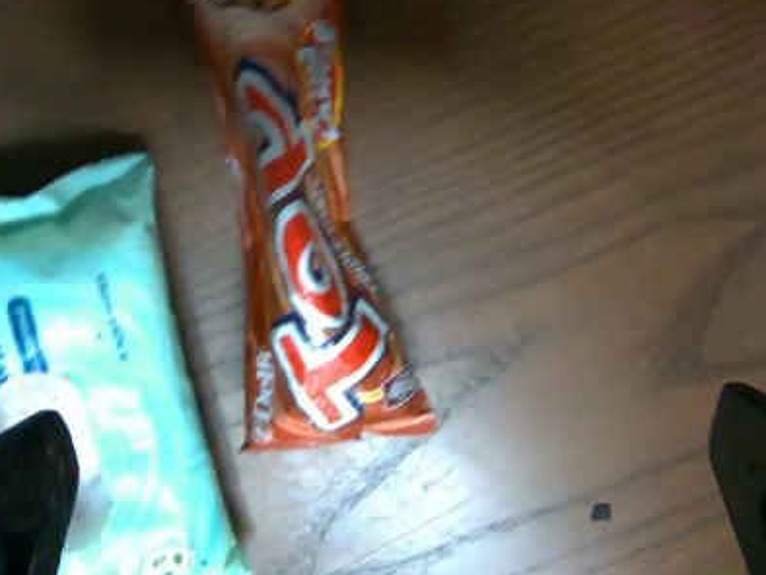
<question>Side of the pale green wipes pack at [32, 366] with respect to the end effector: left or right?
[1] left
[2] right</question>
<answer>1</answer>
<question>Side of the orange candy bar at [313, 269] with respect to the end effector: left or right?
[1] right
[2] left</question>
<answer>2</answer>
<question>How far is it, along the gripper's heading, from the fingertips to the orange candy bar at [313, 269]?
[1] 57 mm
[2] 35 mm</question>
<answer>1</answer>
<question>How far is the pale green wipes pack at [32, 366] beyond where the jaws currently end, along the gripper axis?
[1] 28 mm
[2] 18 mm
[3] 11 mm
[4] 44 mm</question>
<answer>4</answer>
